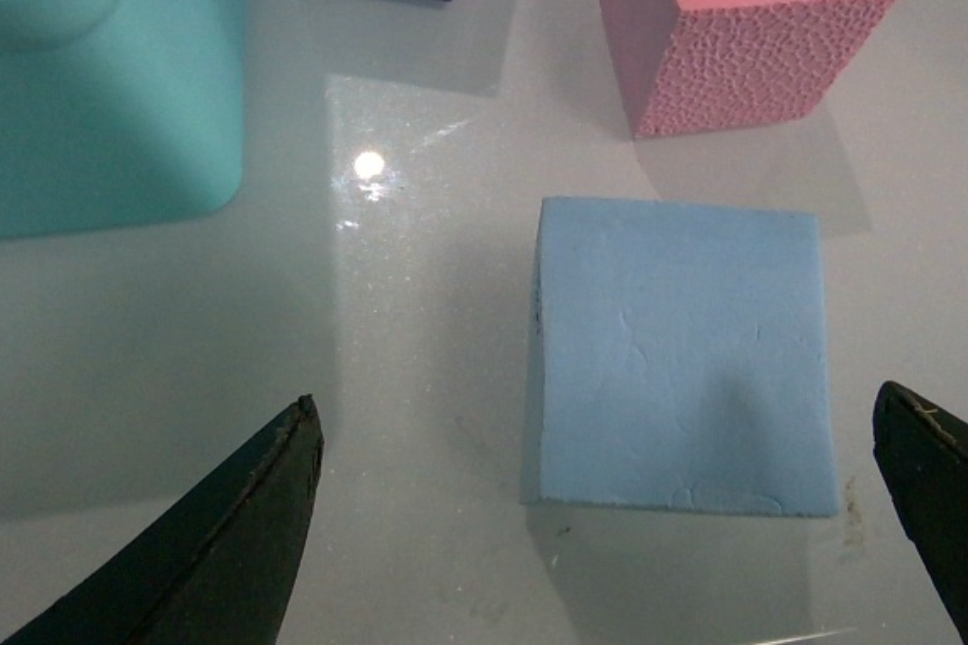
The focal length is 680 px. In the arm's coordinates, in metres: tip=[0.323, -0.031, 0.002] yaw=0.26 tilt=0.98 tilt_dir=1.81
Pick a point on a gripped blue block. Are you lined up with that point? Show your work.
Gripped blue block: pixel (678, 389)
Spot straight below the gripper: (558, 421)
Offset right in the image ≈ 0.021 m
Offset up in the image ≈ 0.006 m
Image right, in the arm's axes = (cos(yaw), sin(yaw)) = (cos(0.26), sin(0.26)) = (0.966, 0.257)
Image up, in the arm's axes = (-sin(yaw), cos(yaw)) = (-0.257, 0.966)
Move = offset right × image right + offset up × image up = 0.021 × (0.966, 0.257) + 0.006 × (-0.257, 0.966) = (0.019, 0.011) m
Goal = tip + move = (0.323, -0.031) + (0.019, 0.011) = (0.342, -0.020) m
Distance to move = √(0.019² + 0.011²) = 0.022 m
Lined up (within 0.02 m)? 0.022 ≥ 0.02, so no
